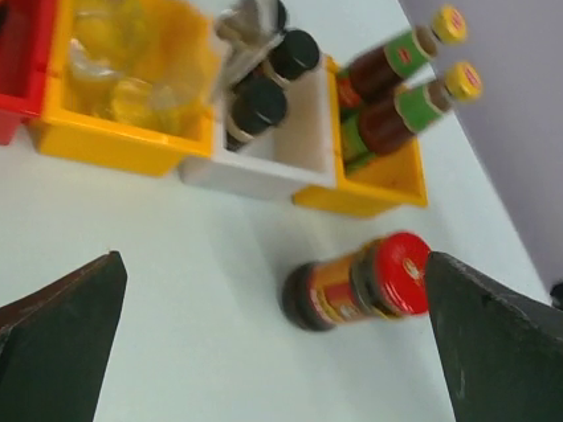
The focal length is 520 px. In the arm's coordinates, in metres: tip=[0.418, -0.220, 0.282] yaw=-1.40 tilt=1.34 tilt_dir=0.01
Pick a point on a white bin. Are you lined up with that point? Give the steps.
White bin: at (302, 136)
Where the gripper would land if lowered straight down: (56, 361)
Offset right in the image ≈ 0.177 m
Offset up in the image ≈ 0.211 m
Image right, in the arm's axes = (cos(yaw), sin(yaw)) = (cos(-1.40), sin(-1.40)) = (0.170, -0.985)
Image up, in the arm's axes = (-sin(yaw), cos(yaw)) = (0.985, 0.170)
Move = offset right × image right + offset up × image up = 0.177 × (0.170, -0.985) + 0.211 × (0.985, 0.170) = (0.238, -0.138) m
New position = tip + move = (0.418, -0.220) + (0.238, -0.138) = (0.656, -0.358) m
Length of the move = √(0.238² + (-0.138)²) = 0.275 m
Lined up (within 0.02 m)? 0.275 ≥ 0.02, so no
